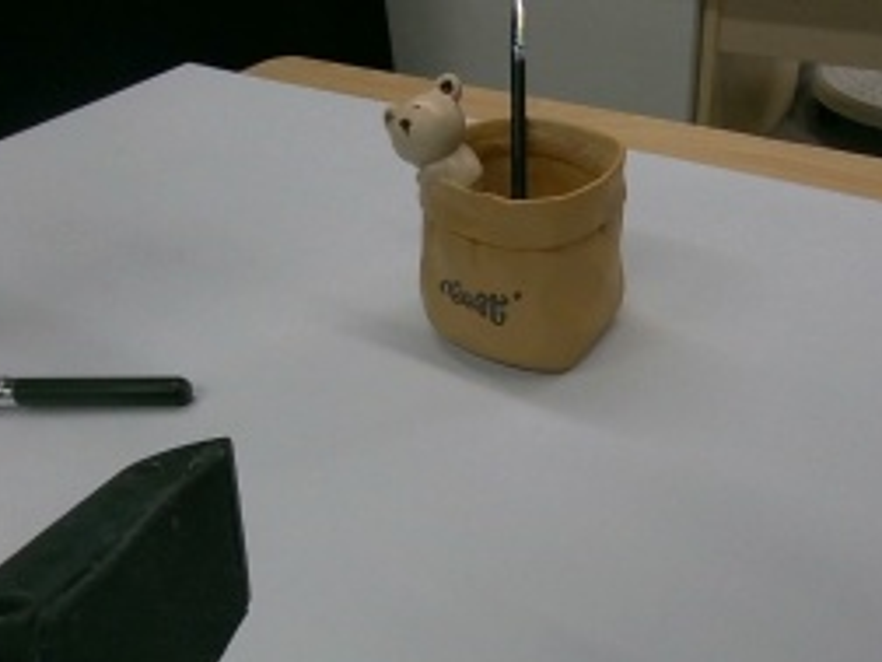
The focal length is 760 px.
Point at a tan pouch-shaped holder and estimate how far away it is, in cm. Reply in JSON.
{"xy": [519, 257], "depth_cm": 27.0}
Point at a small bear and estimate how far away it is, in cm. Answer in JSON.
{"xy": [421, 120], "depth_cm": 26.0}
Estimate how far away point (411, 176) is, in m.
0.450
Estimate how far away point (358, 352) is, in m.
0.329
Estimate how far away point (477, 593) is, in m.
0.233
